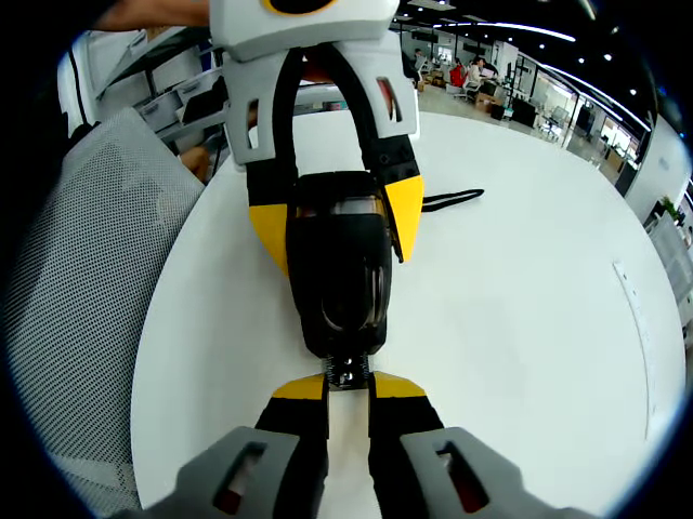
the spot at 479,142 camera range: 12.5 in
the spot at 475,323 camera range: 5.5 in
the spot at 400,322 camera range: 5.6 in
